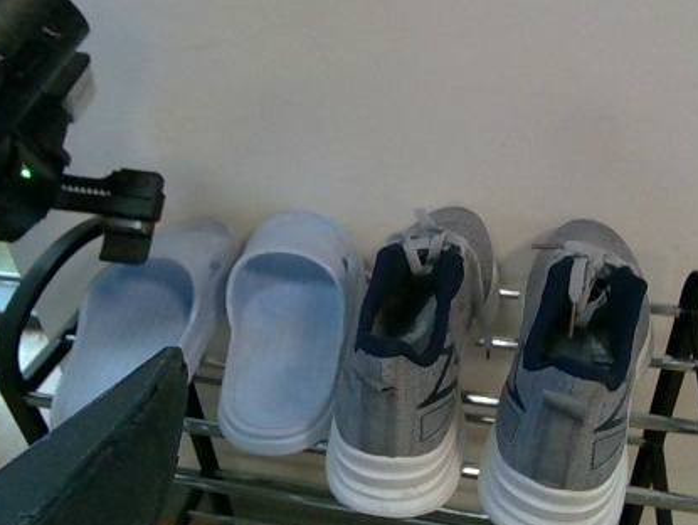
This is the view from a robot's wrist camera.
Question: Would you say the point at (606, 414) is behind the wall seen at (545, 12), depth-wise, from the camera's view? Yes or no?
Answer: No.

